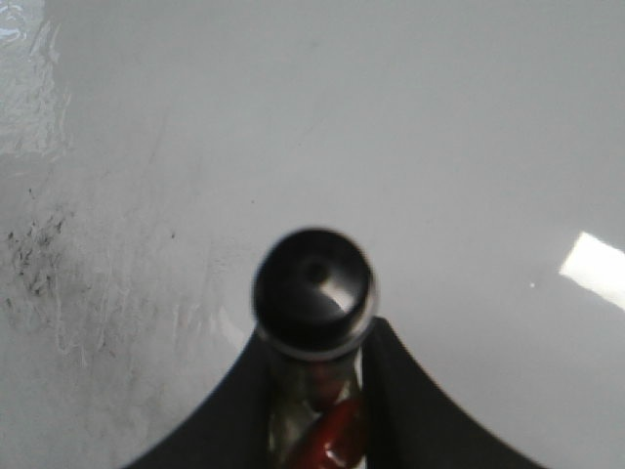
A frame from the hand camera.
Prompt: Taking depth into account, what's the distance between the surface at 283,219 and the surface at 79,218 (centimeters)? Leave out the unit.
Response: 11.8

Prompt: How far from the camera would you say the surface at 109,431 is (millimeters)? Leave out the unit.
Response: 199

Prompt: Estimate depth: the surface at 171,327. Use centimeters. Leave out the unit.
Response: 21.2

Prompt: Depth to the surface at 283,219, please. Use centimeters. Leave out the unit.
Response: 21.9

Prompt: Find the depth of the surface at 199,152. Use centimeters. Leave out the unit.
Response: 25.3

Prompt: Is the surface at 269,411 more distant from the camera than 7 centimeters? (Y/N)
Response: Y

